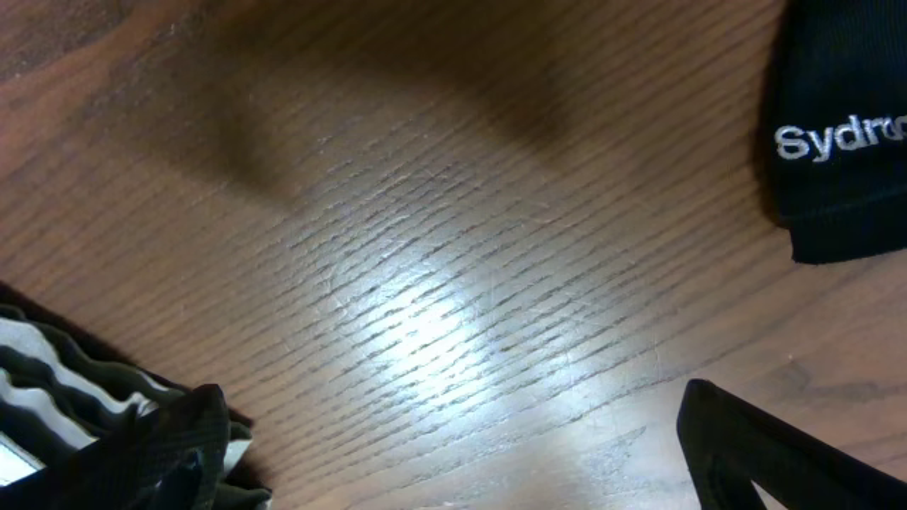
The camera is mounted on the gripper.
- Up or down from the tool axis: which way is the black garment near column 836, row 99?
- Move up.
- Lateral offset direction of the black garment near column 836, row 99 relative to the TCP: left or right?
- Easy: right.
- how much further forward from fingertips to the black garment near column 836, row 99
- Something like 2.0 inches.
